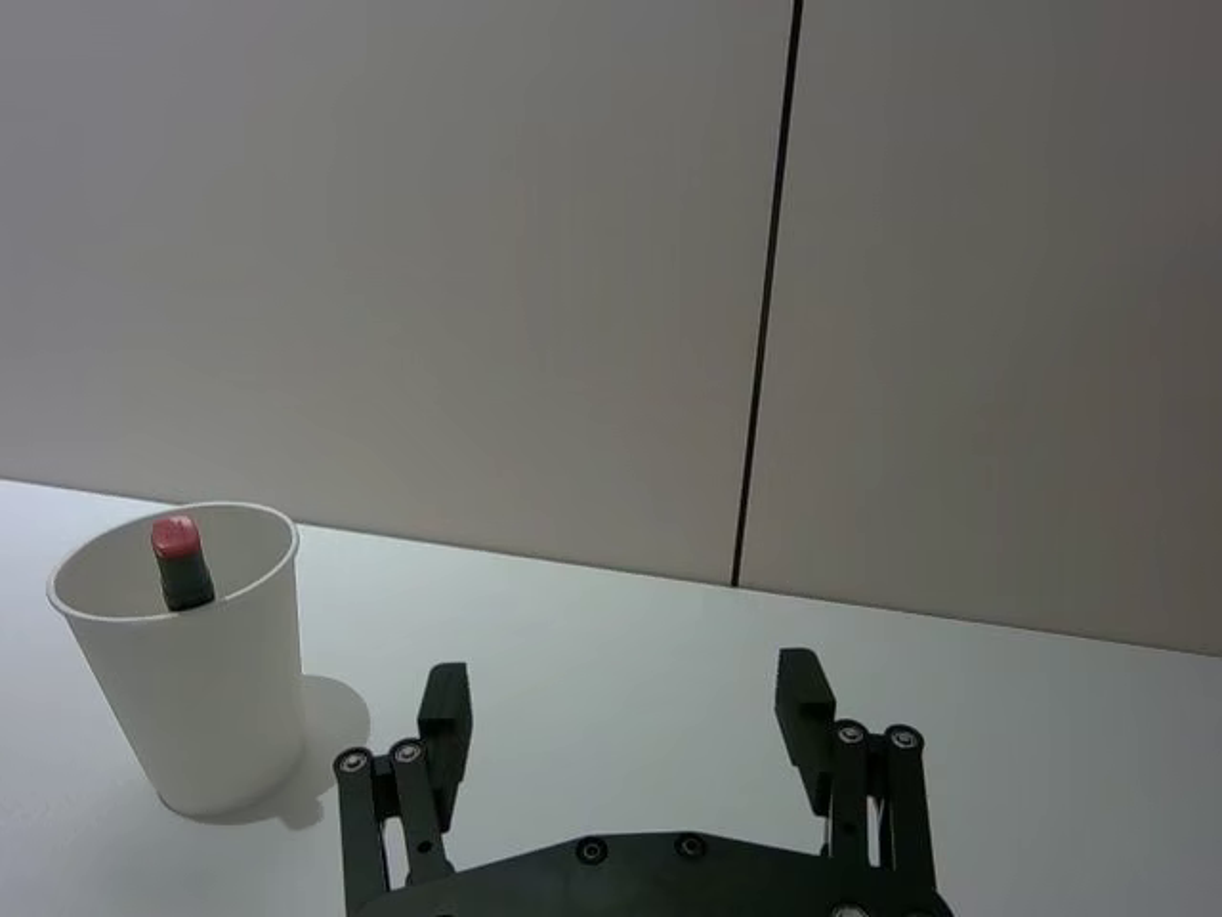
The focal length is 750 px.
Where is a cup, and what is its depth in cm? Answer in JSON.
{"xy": [201, 682], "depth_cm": 28.0}
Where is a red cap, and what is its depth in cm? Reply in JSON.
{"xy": [176, 535], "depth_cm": 24.2}
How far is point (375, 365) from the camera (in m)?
0.479
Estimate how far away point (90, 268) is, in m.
0.493
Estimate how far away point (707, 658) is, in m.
0.426
